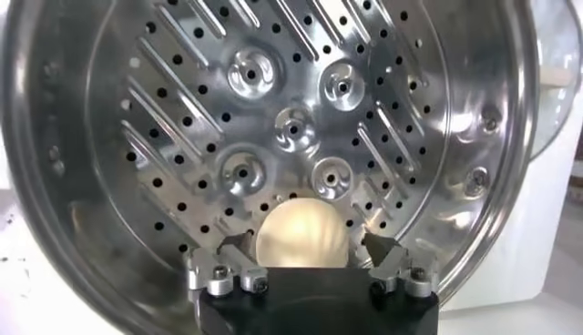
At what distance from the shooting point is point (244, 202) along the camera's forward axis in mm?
228

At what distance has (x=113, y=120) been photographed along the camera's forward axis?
0.622ft

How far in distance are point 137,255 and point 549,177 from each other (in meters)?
0.620

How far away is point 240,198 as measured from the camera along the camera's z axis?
226 millimetres

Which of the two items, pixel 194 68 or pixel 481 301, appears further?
pixel 481 301

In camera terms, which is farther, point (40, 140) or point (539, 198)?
point (539, 198)

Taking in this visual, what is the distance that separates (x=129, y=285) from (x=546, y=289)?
0.736 meters

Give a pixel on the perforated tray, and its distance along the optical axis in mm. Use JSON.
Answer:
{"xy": [291, 118], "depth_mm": 224}

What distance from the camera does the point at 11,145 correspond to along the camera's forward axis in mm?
134

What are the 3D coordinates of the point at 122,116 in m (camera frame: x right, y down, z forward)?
(-0.112, -0.034, 0.192)

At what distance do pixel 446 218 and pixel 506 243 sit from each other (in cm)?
37.2

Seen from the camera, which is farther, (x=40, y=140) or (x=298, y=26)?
(x=298, y=26)

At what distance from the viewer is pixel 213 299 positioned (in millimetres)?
136

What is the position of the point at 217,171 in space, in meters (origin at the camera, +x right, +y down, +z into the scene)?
(-0.056, 0.002, 0.217)

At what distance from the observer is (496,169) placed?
21.7 centimetres

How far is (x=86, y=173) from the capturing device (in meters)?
0.179

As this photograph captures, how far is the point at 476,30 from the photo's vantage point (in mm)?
212

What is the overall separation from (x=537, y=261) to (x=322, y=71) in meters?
0.584
